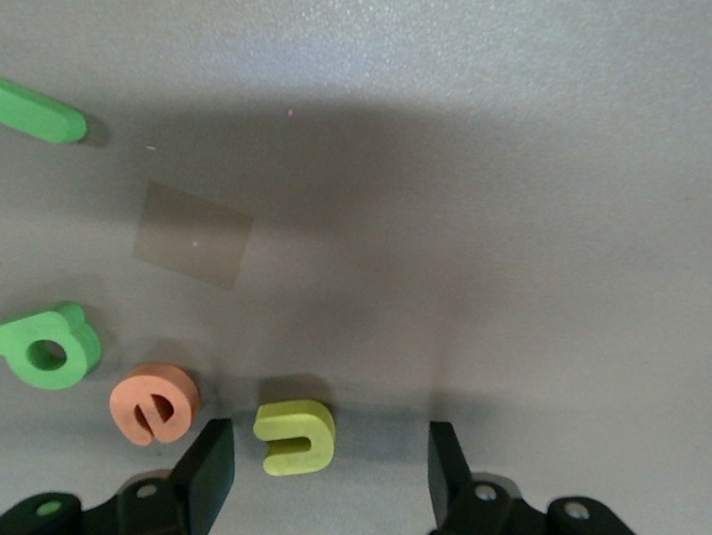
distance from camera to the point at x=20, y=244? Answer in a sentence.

The point at x=20, y=244 is at a depth of 13.7cm.

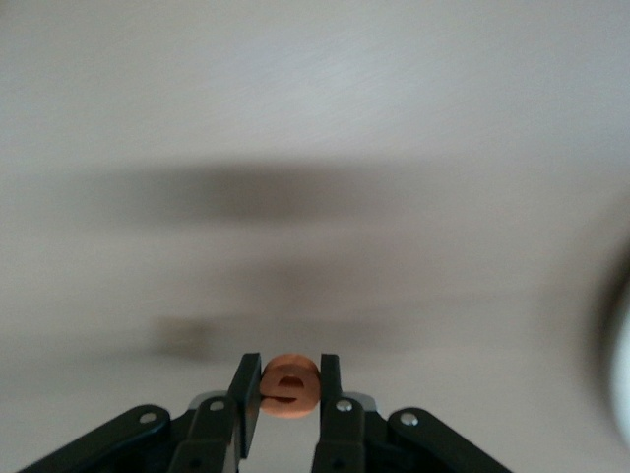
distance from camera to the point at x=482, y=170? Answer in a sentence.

The point at x=482, y=170 is at a depth of 18.8cm.

